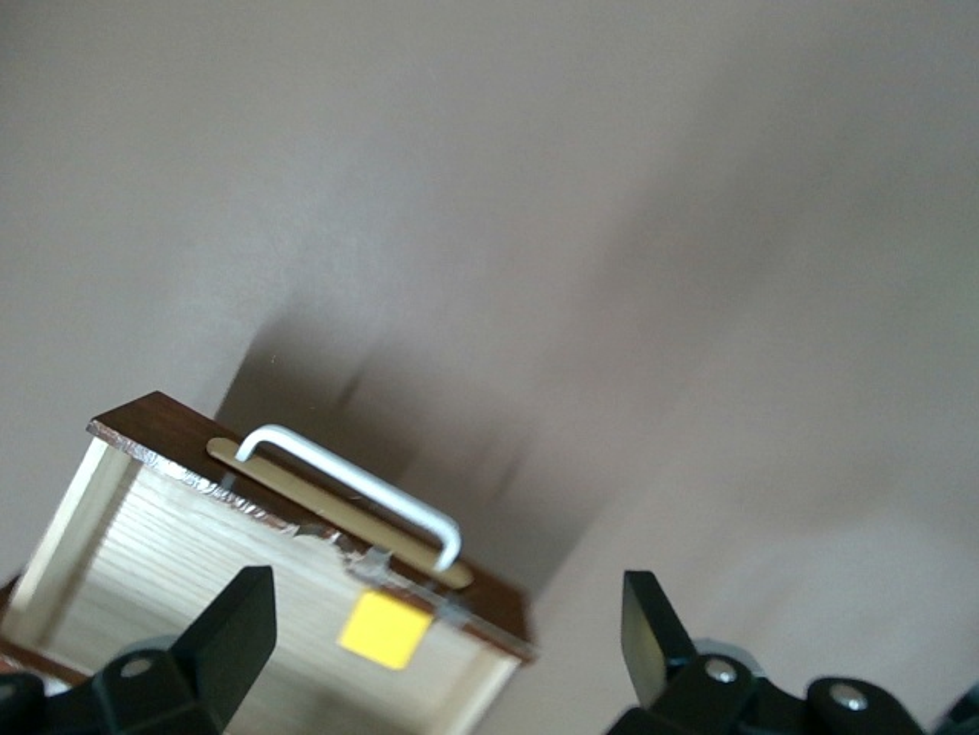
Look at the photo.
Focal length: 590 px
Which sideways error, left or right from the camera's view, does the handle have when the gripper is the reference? left
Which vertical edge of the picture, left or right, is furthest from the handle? right
